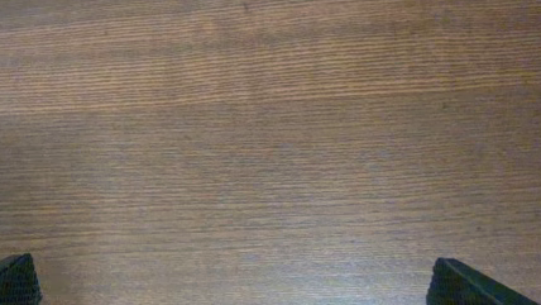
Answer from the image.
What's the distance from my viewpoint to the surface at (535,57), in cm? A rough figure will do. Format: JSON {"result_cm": 31}
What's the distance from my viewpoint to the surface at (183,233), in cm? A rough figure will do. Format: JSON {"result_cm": 29}
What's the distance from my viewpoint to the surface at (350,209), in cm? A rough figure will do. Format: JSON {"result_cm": 30}
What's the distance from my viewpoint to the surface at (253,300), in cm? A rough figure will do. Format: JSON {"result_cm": 29}
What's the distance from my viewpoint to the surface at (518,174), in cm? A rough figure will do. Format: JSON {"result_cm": 31}
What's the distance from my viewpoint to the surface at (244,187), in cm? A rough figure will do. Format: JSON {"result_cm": 30}
